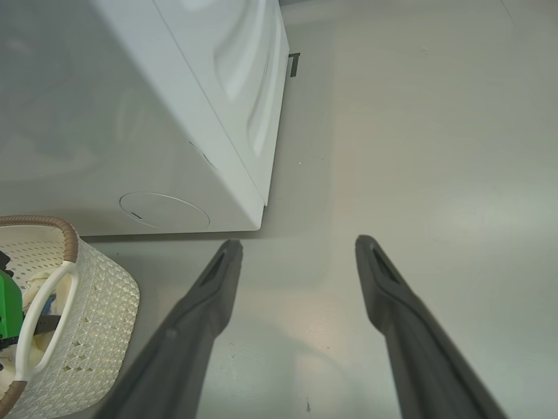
### the depth at the big white washing machine at x=103, y=145? Report lengths in centimeters. Tell me briefly.
The big white washing machine at x=103, y=145 sits about 26.3 cm away.

### camera to the cream basket at x=103, y=315 distance pls
Report lengths in centimeters. Tell me briefly.
It's roughly 34.3 cm from the lens.

### 3 cm — is the point at x=151, y=369 closer than that to the camera? (Y/N)
N

